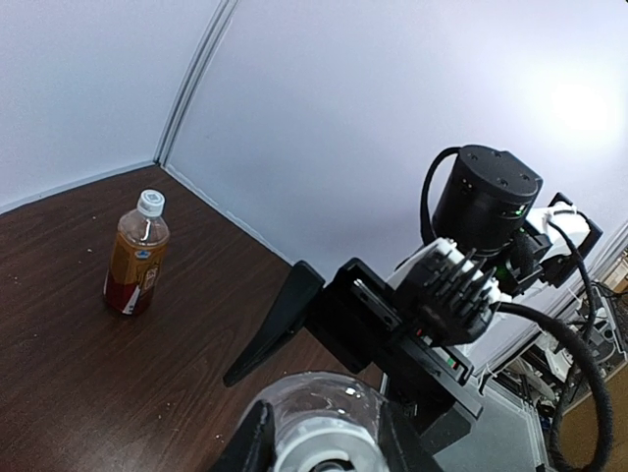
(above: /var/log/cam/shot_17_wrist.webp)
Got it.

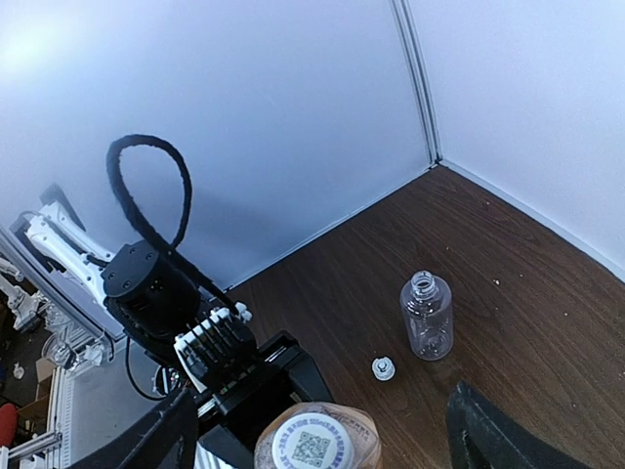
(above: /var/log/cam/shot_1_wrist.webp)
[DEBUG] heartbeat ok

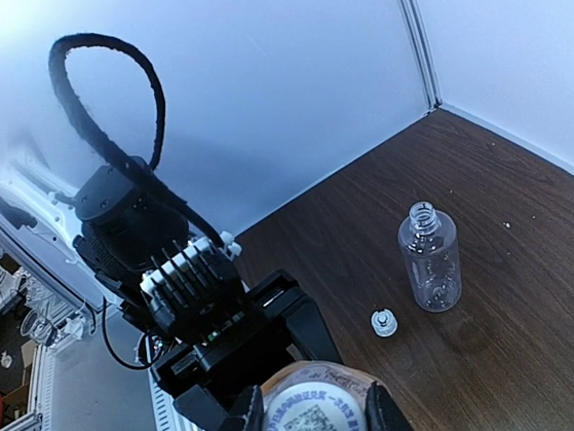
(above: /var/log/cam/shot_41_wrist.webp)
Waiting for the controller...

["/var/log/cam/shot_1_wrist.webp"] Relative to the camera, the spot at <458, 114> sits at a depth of 682mm.
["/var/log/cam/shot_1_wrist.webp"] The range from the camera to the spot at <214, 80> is 558mm.
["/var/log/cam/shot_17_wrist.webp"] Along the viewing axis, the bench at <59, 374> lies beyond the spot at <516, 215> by 112mm.
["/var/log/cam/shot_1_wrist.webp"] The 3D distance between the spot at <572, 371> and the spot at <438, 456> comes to 232mm.
